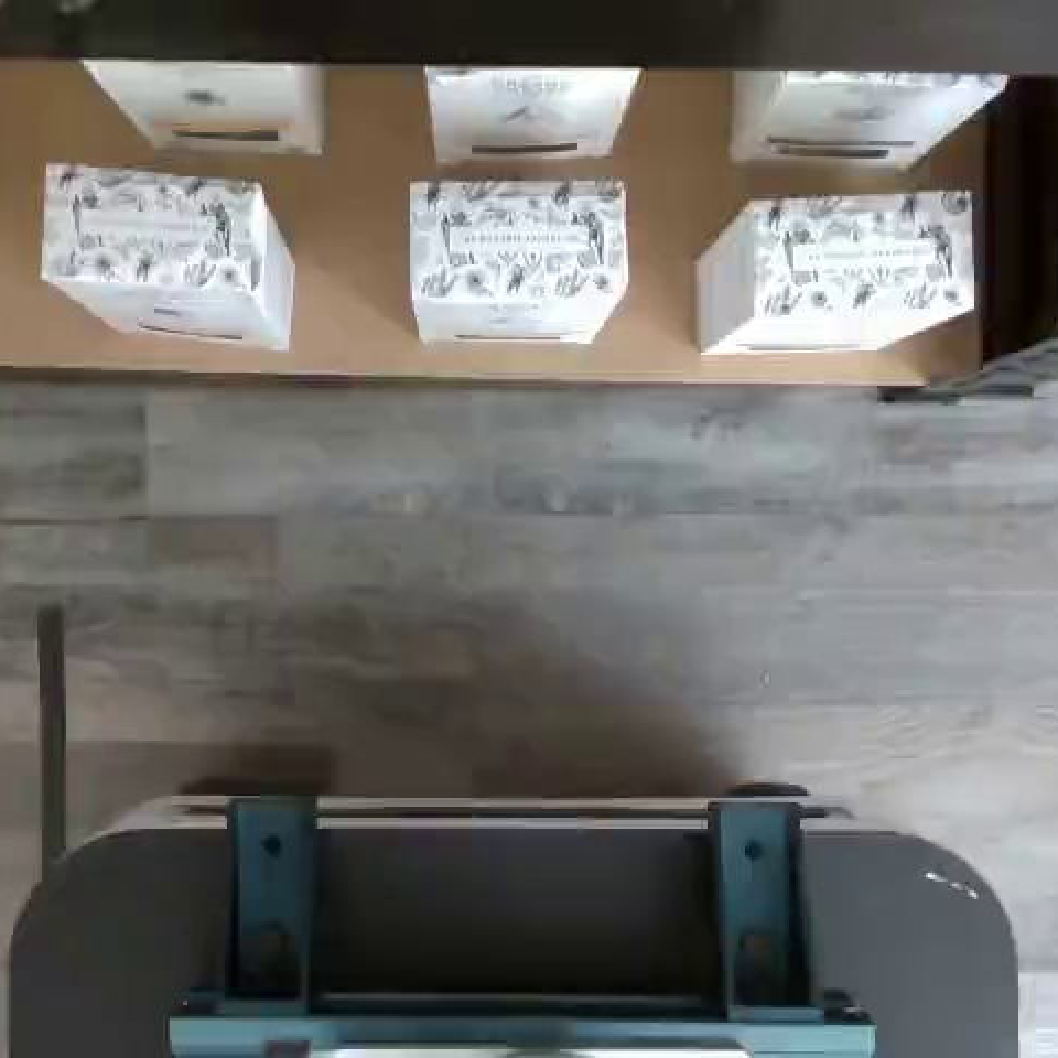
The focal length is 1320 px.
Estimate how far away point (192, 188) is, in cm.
72.4
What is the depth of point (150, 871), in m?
0.671
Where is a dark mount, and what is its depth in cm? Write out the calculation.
Position in the image: (512, 926)
Opposite edges: (16, 921), (1008, 921)
Size in pixels = 1008 - 16 = 992 px
True size: about 49.5 cm
Depth = focal length * true size / size in pixels = 1320 * 49.5 / 992 = 65.9 cm
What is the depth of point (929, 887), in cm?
66.3
